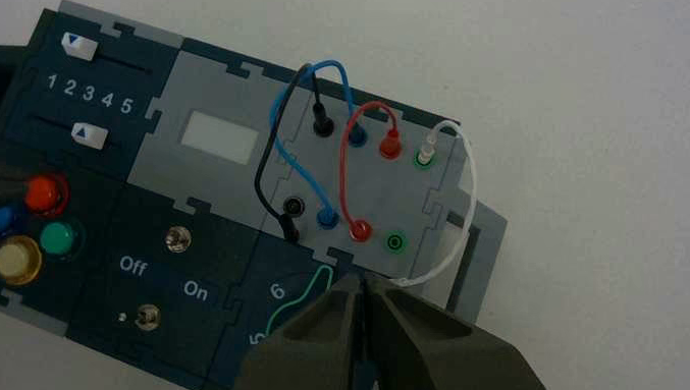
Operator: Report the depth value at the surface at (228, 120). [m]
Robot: 0.290 m
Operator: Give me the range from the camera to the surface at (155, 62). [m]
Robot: 0.299 m
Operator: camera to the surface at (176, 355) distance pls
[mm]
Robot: 266 mm
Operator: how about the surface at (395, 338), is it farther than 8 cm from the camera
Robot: Yes
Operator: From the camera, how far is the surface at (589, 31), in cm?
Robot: 37.9 cm
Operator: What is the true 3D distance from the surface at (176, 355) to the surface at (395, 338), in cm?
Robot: 21.9 cm
